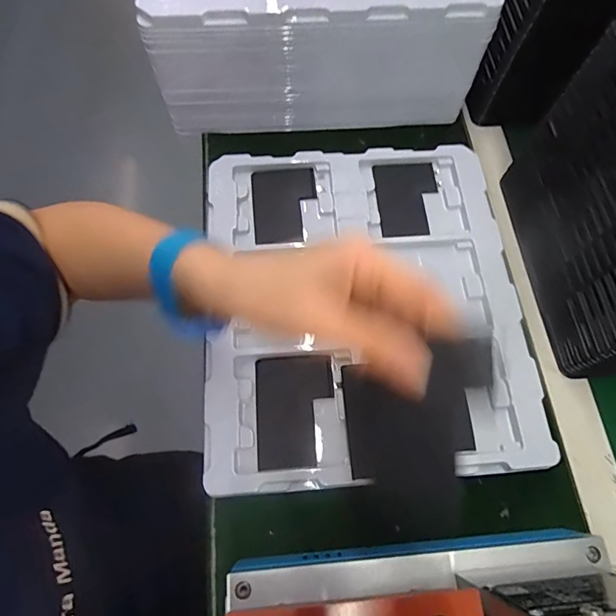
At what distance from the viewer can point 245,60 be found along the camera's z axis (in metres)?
0.401

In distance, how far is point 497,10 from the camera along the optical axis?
1.222ft

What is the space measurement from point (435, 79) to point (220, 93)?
0.219 metres

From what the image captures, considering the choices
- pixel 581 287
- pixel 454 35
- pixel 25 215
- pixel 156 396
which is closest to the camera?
pixel 25 215

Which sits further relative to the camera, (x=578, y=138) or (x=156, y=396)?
(x=156, y=396)

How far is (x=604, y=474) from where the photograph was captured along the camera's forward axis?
35.9cm

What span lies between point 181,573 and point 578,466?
12.73 inches

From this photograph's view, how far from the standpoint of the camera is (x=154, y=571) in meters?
0.315

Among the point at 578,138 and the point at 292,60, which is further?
the point at 292,60

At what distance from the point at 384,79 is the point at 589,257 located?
0.258 m

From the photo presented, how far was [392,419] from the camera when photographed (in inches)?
14.30

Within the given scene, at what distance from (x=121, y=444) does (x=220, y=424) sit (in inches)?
8.44

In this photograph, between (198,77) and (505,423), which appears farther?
(198,77)

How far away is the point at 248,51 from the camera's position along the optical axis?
39.1 cm

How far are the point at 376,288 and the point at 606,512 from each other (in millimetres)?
298

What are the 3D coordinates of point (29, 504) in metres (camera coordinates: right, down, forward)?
(-0.149, 0.106, 0.240)

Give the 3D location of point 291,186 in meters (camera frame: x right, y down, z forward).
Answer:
(-0.017, -0.128, 0.455)

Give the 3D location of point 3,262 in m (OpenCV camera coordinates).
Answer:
(-0.195, -0.029, 0.283)

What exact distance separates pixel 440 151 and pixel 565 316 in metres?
0.205

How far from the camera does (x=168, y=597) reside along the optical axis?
1.026ft

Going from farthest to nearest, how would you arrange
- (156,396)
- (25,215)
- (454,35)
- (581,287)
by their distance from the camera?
(156,396) → (454,35) → (581,287) → (25,215)

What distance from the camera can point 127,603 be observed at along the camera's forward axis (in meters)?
0.304

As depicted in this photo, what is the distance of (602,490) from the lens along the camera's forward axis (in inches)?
13.93
